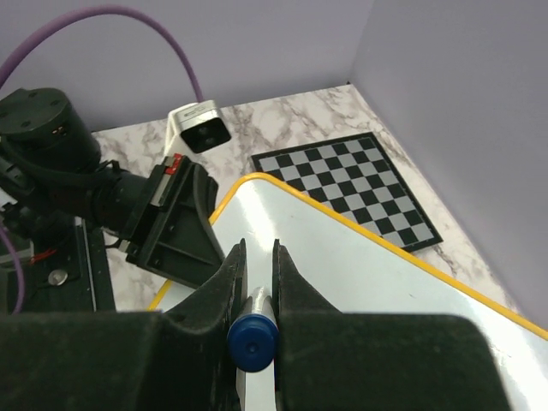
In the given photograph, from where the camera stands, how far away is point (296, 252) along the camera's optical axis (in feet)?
0.92

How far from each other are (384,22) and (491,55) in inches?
12.01

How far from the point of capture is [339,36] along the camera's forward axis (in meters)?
0.86

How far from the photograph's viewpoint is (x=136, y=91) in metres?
0.76

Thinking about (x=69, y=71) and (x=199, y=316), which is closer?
(x=199, y=316)

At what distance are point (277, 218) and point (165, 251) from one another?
0.10 meters

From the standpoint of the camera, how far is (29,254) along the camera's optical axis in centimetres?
60.0

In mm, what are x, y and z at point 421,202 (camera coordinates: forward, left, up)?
(764, -331, 11)

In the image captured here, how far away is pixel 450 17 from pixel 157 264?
700 mm

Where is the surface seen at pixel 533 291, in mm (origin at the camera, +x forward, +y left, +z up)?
(623, -483, -158)

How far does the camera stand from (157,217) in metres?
0.28

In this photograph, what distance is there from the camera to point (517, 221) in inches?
24.38

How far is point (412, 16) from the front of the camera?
0.72 metres

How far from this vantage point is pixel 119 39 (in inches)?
25.99

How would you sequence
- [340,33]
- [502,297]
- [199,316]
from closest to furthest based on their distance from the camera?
[199,316]
[502,297]
[340,33]

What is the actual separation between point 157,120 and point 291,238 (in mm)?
648

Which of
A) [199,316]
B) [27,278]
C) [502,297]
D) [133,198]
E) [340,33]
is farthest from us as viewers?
[340,33]

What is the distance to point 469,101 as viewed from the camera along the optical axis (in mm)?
648

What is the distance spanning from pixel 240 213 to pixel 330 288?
0.326 feet

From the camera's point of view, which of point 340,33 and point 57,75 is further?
point 340,33

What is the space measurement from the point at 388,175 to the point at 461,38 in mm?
299

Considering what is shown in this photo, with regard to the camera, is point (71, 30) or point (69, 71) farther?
point (69, 71)

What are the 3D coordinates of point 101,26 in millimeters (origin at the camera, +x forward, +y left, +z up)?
(628, 330, 342)
